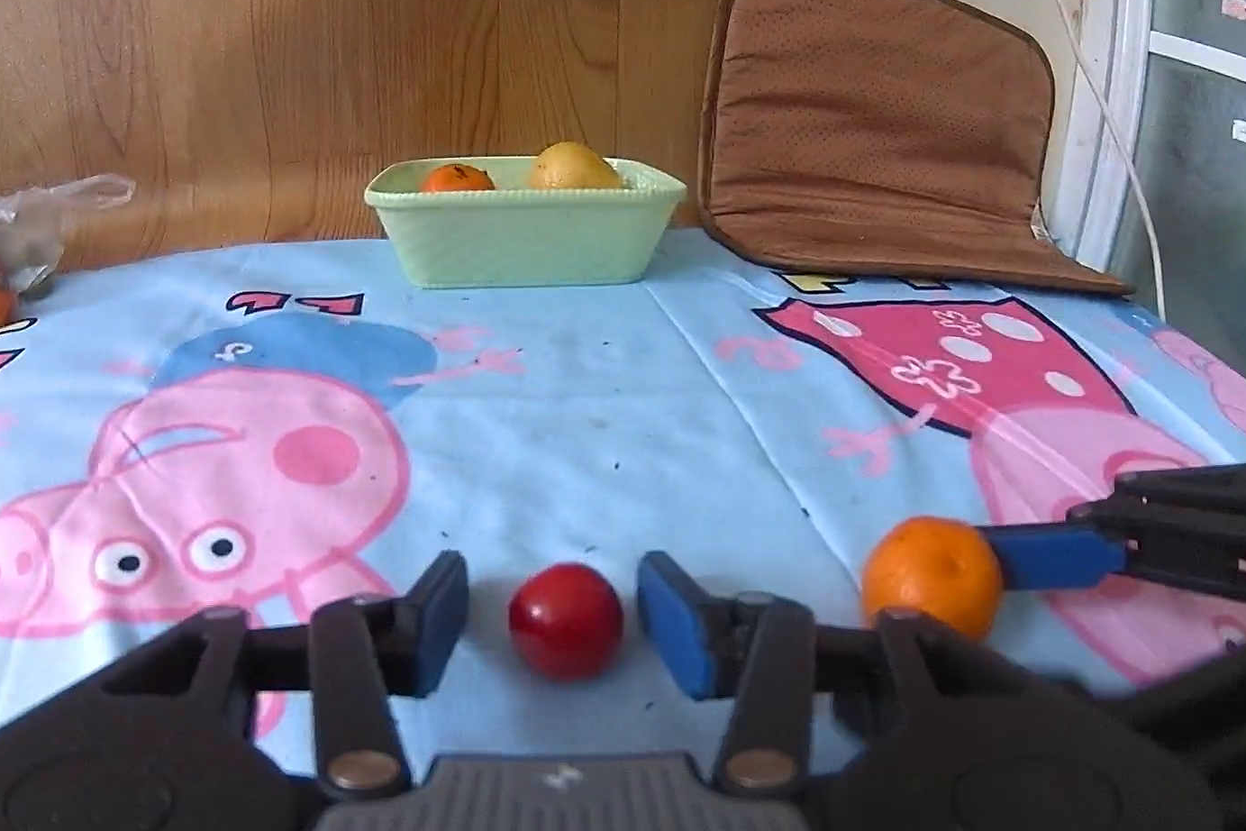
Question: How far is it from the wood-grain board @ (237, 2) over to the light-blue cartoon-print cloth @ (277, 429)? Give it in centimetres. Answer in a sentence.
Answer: The distance from the wood-grain board @ (237, 2) to the light-blue cartoon-print cloth @ (277, 429) is 35.6 cm.

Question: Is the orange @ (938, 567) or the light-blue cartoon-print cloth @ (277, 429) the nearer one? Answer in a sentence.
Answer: When the orange @ (938, 567) and the light-blue cartoon-print cloth @ (277, 429) are compared by distance to the camera, the closer is the orange.

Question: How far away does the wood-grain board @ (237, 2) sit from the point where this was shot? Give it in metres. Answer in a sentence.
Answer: Relative to the camera, the wood-grain board @ (237, 2) sits at a depth of 0.372 m.

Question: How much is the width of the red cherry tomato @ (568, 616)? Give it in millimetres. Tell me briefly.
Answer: Measured across, the red cherry tomato @ (568, 616) comes to 24 mm.

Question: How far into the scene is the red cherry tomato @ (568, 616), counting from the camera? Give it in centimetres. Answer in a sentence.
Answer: The distance between the lens and the red cherry tomato @ (568, 616) is 13.4 cm.

